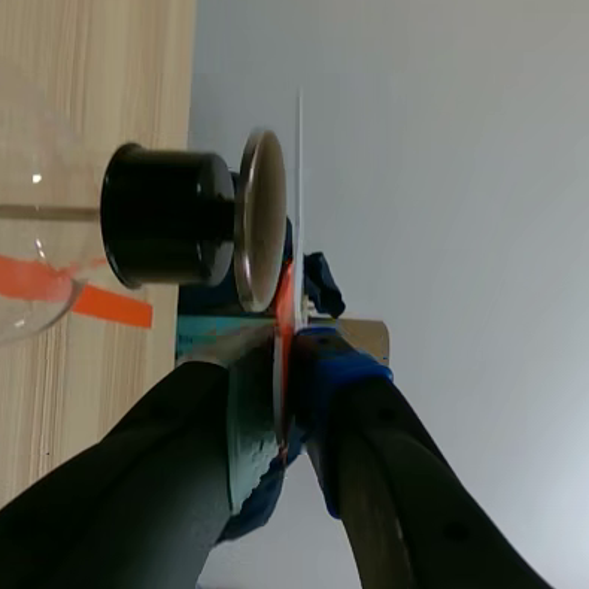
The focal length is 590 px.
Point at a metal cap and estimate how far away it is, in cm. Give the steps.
Position in the image: (257, 218)
Edges: (255, 312), (266, 130)
Apparent size = √((266 - 255)² + (312 - 130)²) = 182 px
True size ≈ 4.8 cm
Distance from the camera = focal length × true size / apparent size = 590 × 4.8 / 182 = 15.6 cm
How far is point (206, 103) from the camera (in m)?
0.98
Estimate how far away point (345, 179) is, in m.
1.05
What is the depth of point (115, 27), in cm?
40.2
